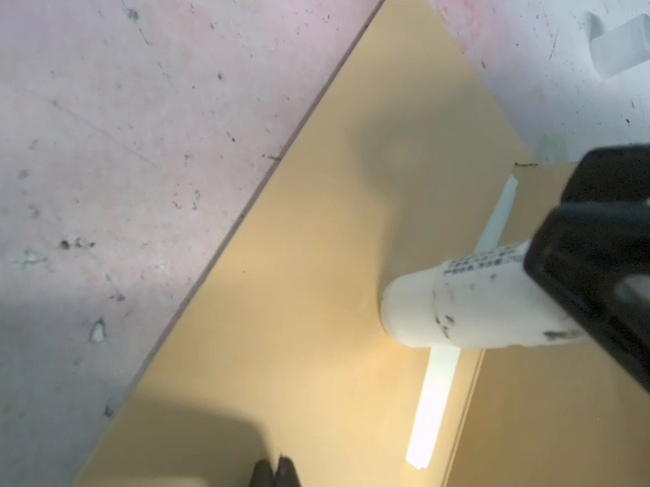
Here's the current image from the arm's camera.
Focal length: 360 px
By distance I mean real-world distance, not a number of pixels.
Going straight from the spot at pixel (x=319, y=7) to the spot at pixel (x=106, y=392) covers 13.4 cm.
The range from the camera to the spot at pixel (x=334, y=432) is 11.0 cm.
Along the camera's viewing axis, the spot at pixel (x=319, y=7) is 13.5 cm out.
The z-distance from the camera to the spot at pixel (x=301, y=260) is 11.2 cm.
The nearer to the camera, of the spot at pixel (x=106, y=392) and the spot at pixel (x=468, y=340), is the spot at pixel (x=106, y=392).
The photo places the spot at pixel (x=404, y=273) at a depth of 13.1 cm.
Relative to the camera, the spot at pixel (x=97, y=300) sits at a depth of 7.8 cm.
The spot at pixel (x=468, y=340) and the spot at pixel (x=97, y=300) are 10.1 cm apart.
